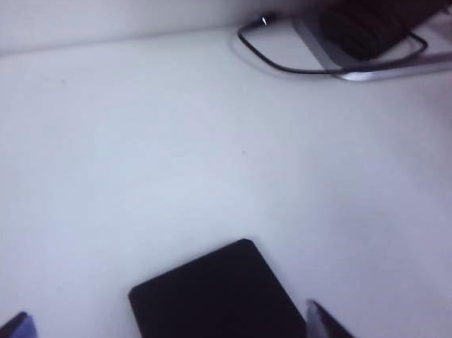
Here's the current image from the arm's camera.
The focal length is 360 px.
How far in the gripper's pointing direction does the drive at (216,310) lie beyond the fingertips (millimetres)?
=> About 72 millimetres, forward only.
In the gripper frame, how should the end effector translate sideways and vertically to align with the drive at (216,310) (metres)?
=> It's 0.016 metres to the right and 0.083 metres down in the gripper's frame.
